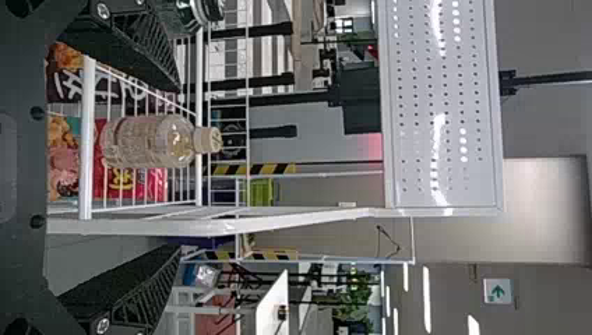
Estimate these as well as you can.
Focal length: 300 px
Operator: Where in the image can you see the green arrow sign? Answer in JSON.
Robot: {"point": [499, 291]}
